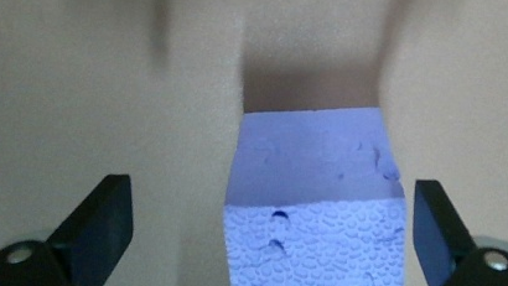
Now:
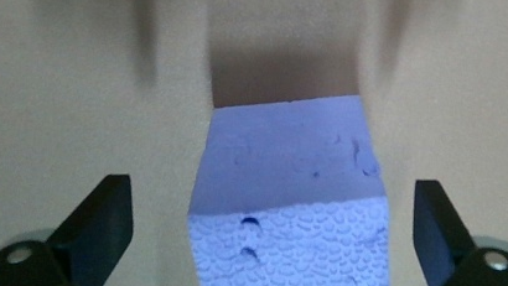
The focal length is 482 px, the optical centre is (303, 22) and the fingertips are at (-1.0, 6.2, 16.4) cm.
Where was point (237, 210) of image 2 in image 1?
[269, 204]
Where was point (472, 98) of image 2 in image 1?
[485, 115]
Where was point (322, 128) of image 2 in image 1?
[346, 135]
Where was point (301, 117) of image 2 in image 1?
[326, 124]
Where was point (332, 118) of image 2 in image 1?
[354, 127]
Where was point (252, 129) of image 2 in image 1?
[280, 133]
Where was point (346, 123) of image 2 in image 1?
[367, 132]
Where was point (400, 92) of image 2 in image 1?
[418, 107]
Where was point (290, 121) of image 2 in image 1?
[316, 128]
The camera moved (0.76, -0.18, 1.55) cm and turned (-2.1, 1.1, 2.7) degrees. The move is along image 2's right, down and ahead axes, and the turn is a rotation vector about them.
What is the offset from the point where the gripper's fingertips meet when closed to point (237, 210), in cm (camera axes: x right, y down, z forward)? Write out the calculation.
Match in image 1: (269, 204)
Lens distortion: small
Corrected for the turn = (269, 204) rotated by (2.1, -1.1, -2.7) degrees = (268, 186)
Parallax in x = 268 - 237 = 31 px
Pixels from centre = 268 - 303 = -35 px
Depth = (focal length * move right - pixels from centre * move ahead) / parallax = (482 * 0.76 - (-35) * 1.55) / 31 = (366.32 - (-54.25)) / 31 = 420.57 / 31 = 13.6 cm
Right of the camera = (x - centre x) * depth / focal length = (237 - 303) * 13.6 / 482 = -1.9 cm
Down from the camera = (y - centre y) * depth / focal length = (210 - 22) * 13.6 / 482 = 5.3 cm
Offset = (right, down, depth) - fingertips = (-1.9, 5.3, 13.6) - (-1.0, 6.2, 16.4) = (-0.9, -0.9, -2.8) cm
Would the fingertips close on that exact spot? maybe
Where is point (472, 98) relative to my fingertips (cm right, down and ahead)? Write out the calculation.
Match in image 1: (485, 115)
Lens distortion: small
Corrected for the turn = (485, 115) rotated by (2.1, -1.1, -2.7) degrees = (477, 88)
Parallax in y = 88 - 98 = -10 px
Pixels from centre = 88 - 22 = 66 px
Depth = (focal length * move down - pixels from centre * move ahead) / parallax = (482 * (-0.18) - 66 * 1.55) / (-10) = (-86.76 - 102.3) / (-10) = -189.06 / (-10) = 18.9 cm
Right of the camera = (x - centre x) * depth / focal length = (472 - 303) * 18.9 / 482 = 6.6 cm
Down from the camera = (y - centre y) * depth / focal length = (98 - 22) * 18.9 / 482 = 3.0 cm
Offset = (right, down, depth) - fingertips = (6.6, 3.0, 18.9) - (-1.0, 6.2, 16.4) = (7.6, -3.2, 2.5) cm
Would the fingertips close on that exact spot? no
